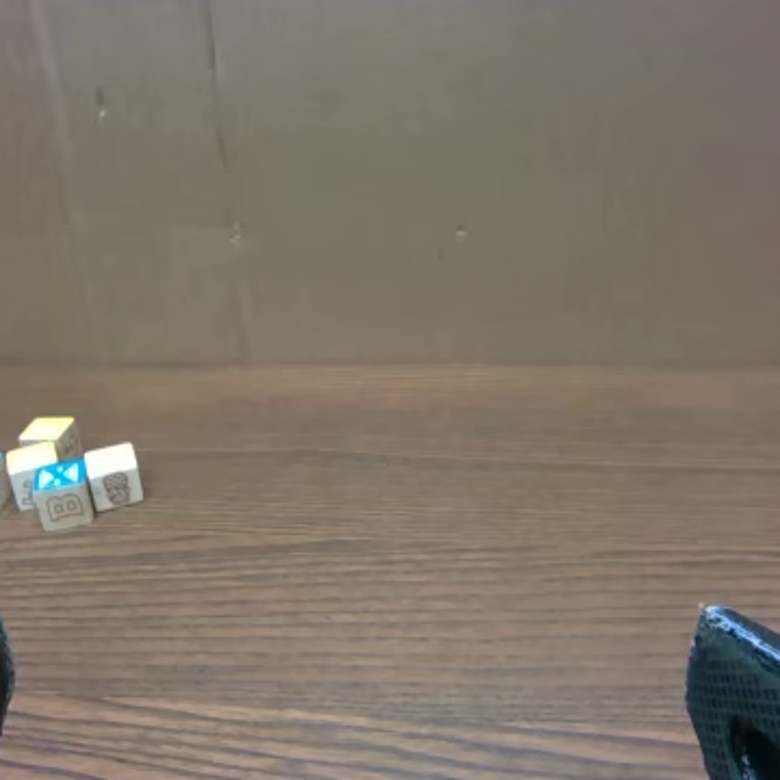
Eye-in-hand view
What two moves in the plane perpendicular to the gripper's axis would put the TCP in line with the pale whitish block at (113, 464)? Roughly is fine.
Move the gripper 15 cm to the left and 16 cm down.

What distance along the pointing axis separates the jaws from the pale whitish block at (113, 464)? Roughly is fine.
Roughly 31 cm ahead of the tips.

